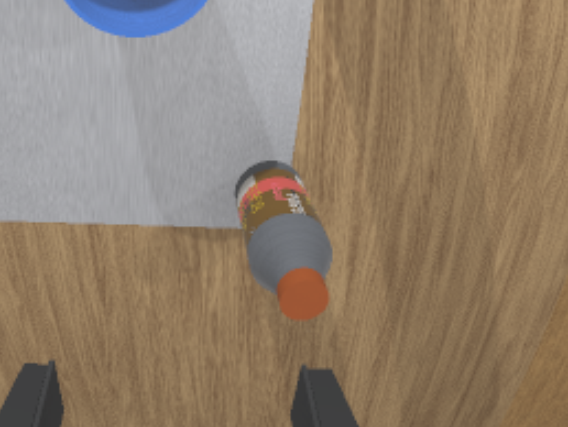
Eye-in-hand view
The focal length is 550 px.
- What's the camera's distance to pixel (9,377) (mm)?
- 494 mm.
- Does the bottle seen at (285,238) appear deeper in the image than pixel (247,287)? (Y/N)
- N.
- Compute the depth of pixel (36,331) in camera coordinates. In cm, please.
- 47.0 cm.
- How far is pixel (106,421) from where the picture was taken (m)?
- 0.546 m.
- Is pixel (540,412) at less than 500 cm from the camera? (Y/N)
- Y.
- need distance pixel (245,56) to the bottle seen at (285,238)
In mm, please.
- 139 mm.
